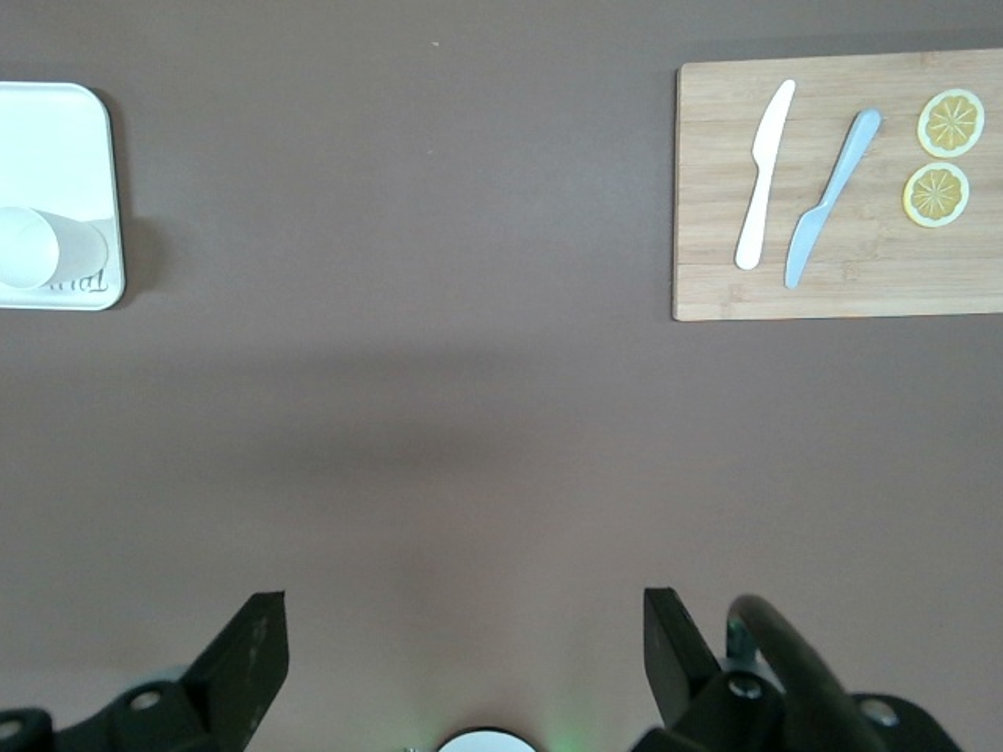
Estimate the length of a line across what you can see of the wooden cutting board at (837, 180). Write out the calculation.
Actual size ≈ 23.8 cm
Edges: (835, 58), (840, 315)
Size in pixels = √((840 − 835)² + (315 − 58)²) = 257 px
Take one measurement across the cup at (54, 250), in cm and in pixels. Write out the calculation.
Actual size ≈ 6.4 cm
Edges: (54, 215), (54, 284)
Size in pixels = 284 − 215 = 69 px
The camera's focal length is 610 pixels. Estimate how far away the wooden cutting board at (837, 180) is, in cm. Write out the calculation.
Depth = focal length × actual size ÷ size in pixels = 610 × 23.8 ÷ 257 = 56.5 cm
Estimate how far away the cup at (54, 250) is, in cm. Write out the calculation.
Depth = focal length × actual size ÷ size in pixels = 610 × 6.4 ÷ 69 = 56.6 cm
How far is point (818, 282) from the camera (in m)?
0.589
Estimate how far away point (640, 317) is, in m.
0.615
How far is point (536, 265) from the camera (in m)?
0.609
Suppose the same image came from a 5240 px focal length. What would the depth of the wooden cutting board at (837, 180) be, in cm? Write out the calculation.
Depth = focal length × actual size ÷ size in pixels = 5240 × 23.8 ÷ 257 = 485.3 cm
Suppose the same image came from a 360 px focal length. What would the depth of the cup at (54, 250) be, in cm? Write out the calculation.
Depth = focal length × actual size ÷ size in pixels = 360 × 6.4 ÷ 69 = 33.4 cm
